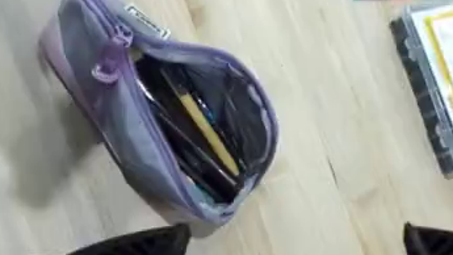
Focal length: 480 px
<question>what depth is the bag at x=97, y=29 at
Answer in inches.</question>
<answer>13.4</answer>
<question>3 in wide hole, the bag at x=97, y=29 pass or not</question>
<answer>No</answer>
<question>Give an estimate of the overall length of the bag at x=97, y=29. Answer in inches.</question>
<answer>8.5</answer>
